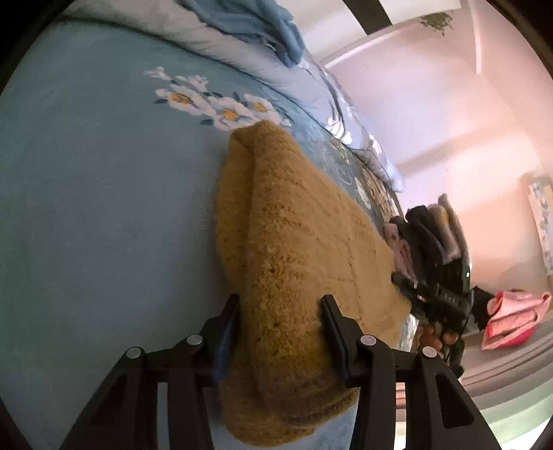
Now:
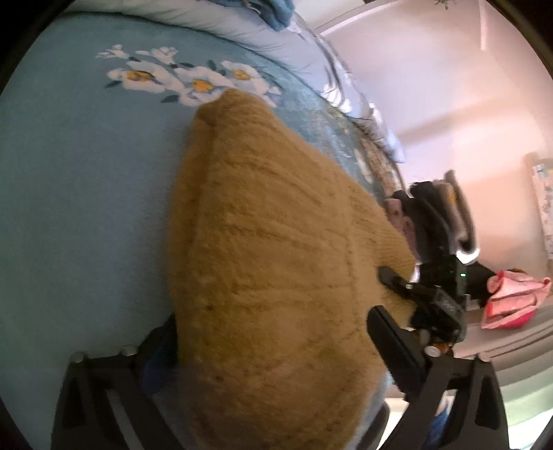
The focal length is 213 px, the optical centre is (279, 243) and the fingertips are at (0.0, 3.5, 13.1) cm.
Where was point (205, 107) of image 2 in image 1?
[240, 132]
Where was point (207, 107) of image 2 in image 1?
[242, 132]
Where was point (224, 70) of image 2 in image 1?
[246, 102]
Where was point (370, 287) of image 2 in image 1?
[370, 286]
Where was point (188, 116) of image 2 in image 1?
[222, 138]
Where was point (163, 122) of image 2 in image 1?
[203, 140]
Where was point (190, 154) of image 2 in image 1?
[229, 168]
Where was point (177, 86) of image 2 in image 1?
[210, 112]
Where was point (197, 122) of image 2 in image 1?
[233, 144]
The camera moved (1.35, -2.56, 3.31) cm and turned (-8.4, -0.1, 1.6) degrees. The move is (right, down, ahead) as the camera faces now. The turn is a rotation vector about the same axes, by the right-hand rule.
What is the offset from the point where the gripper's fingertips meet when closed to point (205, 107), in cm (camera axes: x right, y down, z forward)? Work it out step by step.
In image 1: (240, 132)
Lens distortion: too large to triangulate
Estimated depth ~ 11.9 cm
Right of the camera ~ -5.1 cm
Down from the camera ~ -9.5 cm
From the fingertips = (right, down, depth) - fingertips = (-5.1, -9.5, 11.9) - (0.0, 3.5, 13.1) = (-5.1, -13.0, -1.2) cm
Between the fingers? no
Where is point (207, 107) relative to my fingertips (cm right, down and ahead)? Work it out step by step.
In image 1: (242, 132)
Lens distortion: too large to triangulate
Estimated depth ~ 11.8 cm
Right of the camera ~ -4.9 cm
Down from the camera ~ -9.3 cm
From the fingertips = (right, down, depth) - fingertips = (-4.9, -9.3, 11.8) - (0.0, 3.5, 13.1) = (-4.9, -12.8, -1.3) cm
Between the fingers? no
